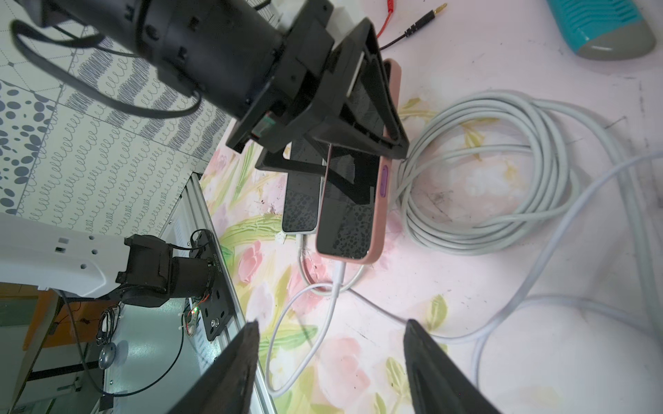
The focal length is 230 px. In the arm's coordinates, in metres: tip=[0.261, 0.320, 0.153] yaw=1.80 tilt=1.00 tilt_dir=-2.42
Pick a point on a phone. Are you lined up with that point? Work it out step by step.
Phone: pixel (355, 187)
Going straight down, the gripper lands at: (424, 317)
Gap right in the image ≈ -0.017 m
Gap up in the image ≈ 0.088 m
Image right, in the arm's axes = (cos(yaw), sin(yaw)) = (cos(1.80), sin(1.80)) = (-0.227, 0.974)
Image up, in the arm's axes = (-sin(yaw), cos(yaw)) = (-0.974, -0.227)
Move = gap right × image right + gap up × image up = -0.017 × (-0.227, 0.974) + 0.088 × (-0.974, -0.227) = (-0.082, -0.037) m
New position = tip + move = (0.261, 0.320) + (-0.082, -0.037) = (0.179, 0.283) m
Distance to move = √((-0.082)² + (-0.037)²) = 0.090 m
Lined up (within 0.02 m)? 0.090 ≥ 0.02, so no
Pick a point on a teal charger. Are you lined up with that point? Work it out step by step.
Teal charger: pixel (592, 35)
Going straight down, the gripper lands at: (424, 317)
Gap right in the image ≈ 0.145 m
Gap up in the image ≈ 0.175 m
Image right, in the arm's axes = (cos(yaw), sin(yaw)) = (cos(1.80), sin(1.80)) = (-0.227, 0.974)
Image up, in the arm's axes = (-sin(yaw), cos(yaw)) = (-0.974, -0.227)
Move = gap right × image right + gap up × image up = 0.145 × (-0.227, 0.974) + 0.175 × (-0.974, -0.227) = (-0.203, 0.102) m
New position = tip + move = (0.261, 0.320) + (-0.203, 0.102) = (0.058, 0.422) m
Distance to move = √((-0.203)² + 0.102²) = 0.227 m
Lined up (within 0.02 m)? 0.227 ≥ 0.02, so no
